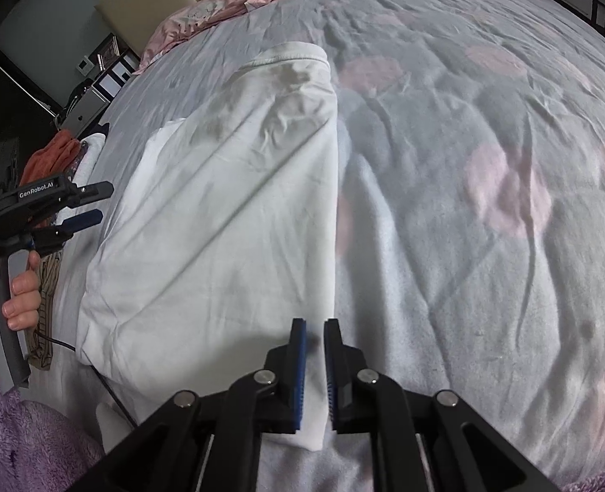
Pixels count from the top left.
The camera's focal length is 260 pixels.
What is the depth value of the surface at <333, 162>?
approx. 6.8 inches
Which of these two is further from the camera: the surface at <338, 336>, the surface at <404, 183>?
the surface at <404, 183>
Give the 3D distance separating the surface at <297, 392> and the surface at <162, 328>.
approx. 5.1 inches
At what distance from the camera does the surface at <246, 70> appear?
approx. 8.6 inches
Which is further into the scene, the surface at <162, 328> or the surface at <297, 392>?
the surface at <162, 328>
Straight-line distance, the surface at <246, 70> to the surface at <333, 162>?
approx. 6.1 inches
